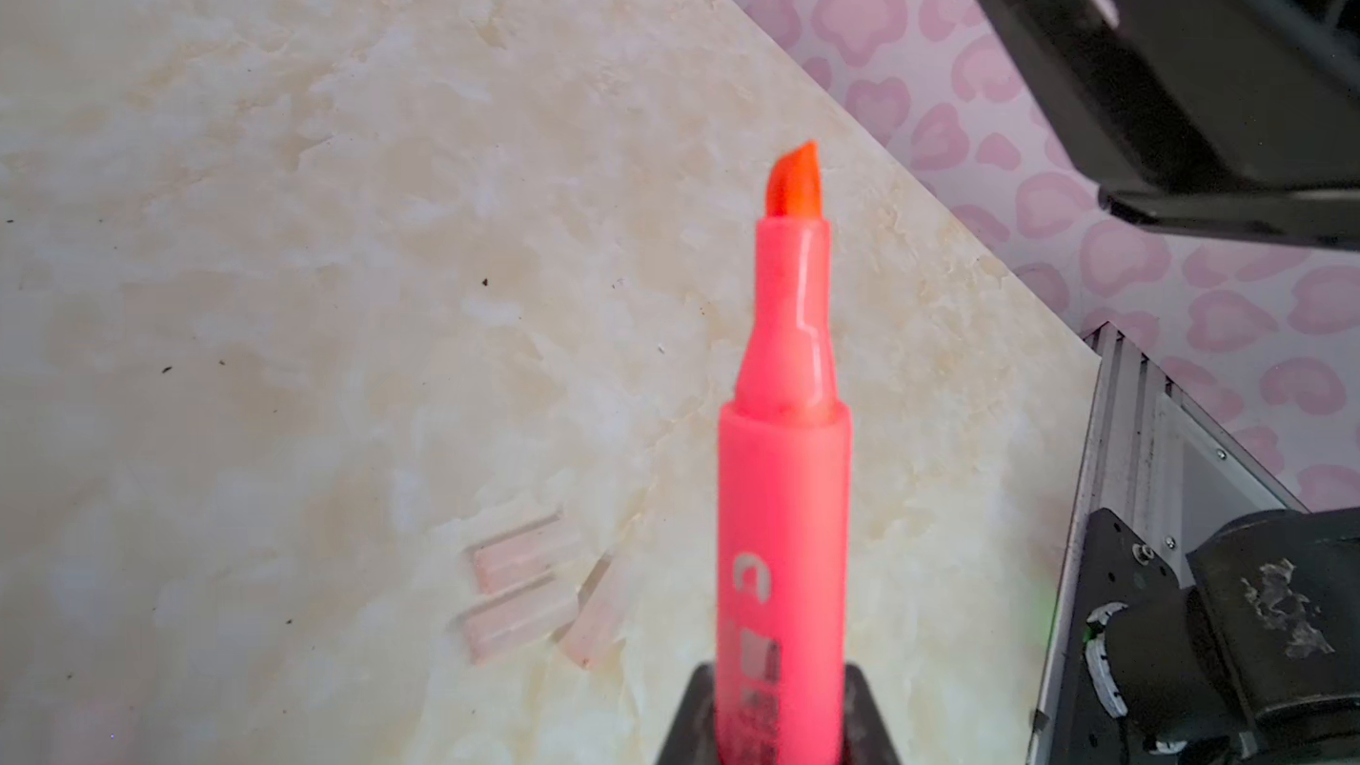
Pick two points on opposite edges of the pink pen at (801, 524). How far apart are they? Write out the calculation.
Real size ≈ 1.4 cm
Edge pixels: (718, 524), (846, 525)
Size in the image = sqrt((846 - 718)^2 + (525 - 524)^2) = 128 px
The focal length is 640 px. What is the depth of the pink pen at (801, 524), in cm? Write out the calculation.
Depth = focal length * real size / size in the image = 640 * 1.4 / 128 = 7.0 cm
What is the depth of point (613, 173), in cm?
37.7
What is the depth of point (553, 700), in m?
0.227
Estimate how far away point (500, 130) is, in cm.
35.2
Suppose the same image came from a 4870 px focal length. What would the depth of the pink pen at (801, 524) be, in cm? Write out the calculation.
Depth = focal length * real size / size in the image = 4870 * 1.4 / 128 = 53.3 cm
